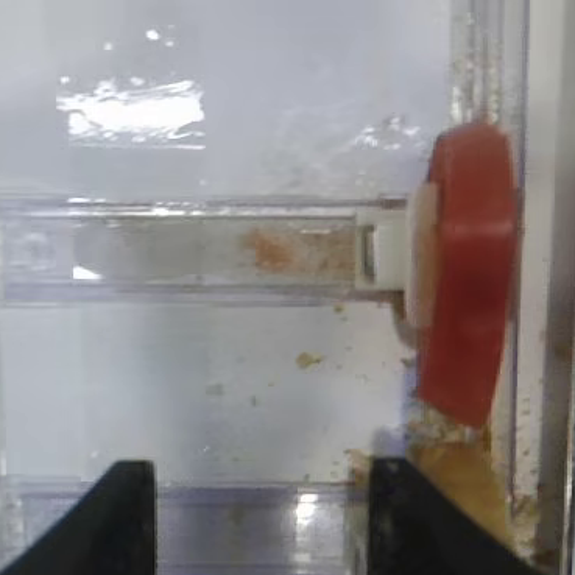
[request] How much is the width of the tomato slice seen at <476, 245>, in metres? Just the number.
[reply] 0.017
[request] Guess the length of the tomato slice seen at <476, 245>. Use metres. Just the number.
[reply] 0.079
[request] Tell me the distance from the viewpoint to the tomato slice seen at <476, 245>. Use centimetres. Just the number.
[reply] 18.2
